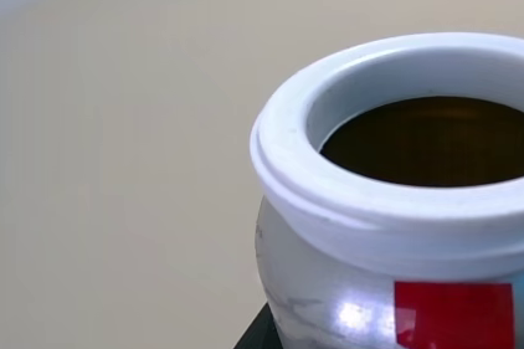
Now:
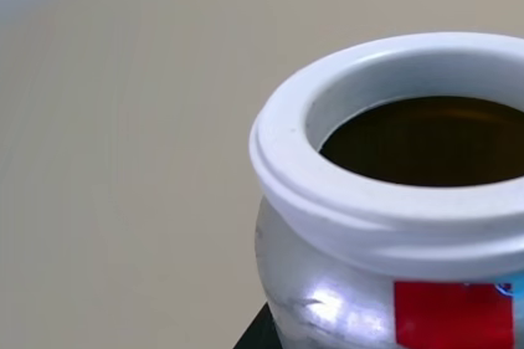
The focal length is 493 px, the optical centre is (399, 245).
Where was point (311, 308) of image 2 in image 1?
moved
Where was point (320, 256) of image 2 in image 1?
moved
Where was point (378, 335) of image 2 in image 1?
moved
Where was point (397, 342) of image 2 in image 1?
moved
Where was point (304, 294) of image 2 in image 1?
moved
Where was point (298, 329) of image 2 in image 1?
on the gripper
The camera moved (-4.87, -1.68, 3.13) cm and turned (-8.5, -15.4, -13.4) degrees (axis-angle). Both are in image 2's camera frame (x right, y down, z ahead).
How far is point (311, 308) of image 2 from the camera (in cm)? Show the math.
Same point in image 1: it moved, so can't triangulate
Depth by eye ≈ 6.6 cm
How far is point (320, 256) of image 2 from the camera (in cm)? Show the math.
Same point in image 1: it moved, so can't triangulate
Depth by eye ≈ 6.5 cm
